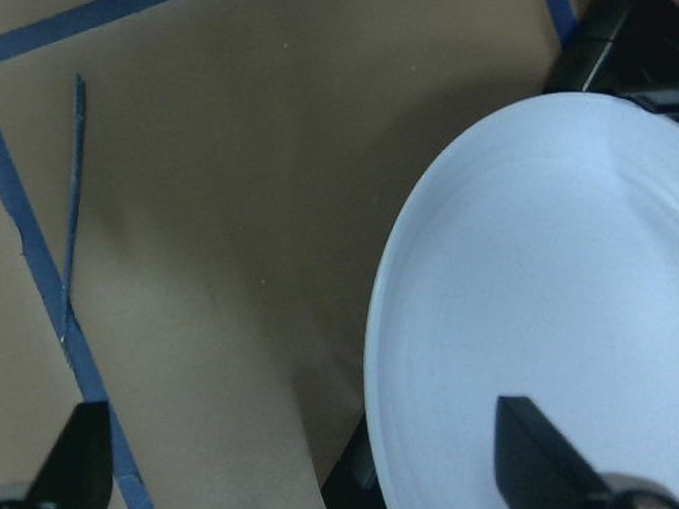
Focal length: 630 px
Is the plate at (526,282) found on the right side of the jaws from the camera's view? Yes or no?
yes

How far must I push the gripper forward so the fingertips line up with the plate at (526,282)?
roughly 8.9 cm

